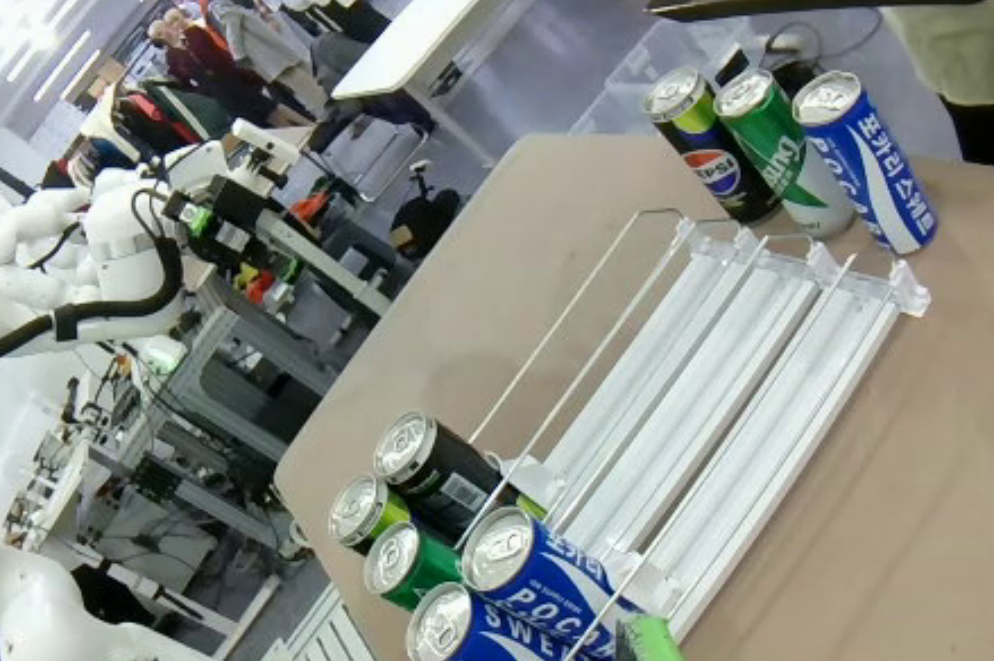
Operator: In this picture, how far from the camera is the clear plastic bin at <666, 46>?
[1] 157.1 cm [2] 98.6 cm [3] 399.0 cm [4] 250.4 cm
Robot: 4
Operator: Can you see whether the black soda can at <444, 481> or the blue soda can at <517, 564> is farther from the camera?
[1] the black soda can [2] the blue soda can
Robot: 1
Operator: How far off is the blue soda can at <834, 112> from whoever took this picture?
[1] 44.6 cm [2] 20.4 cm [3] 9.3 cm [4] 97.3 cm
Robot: 1
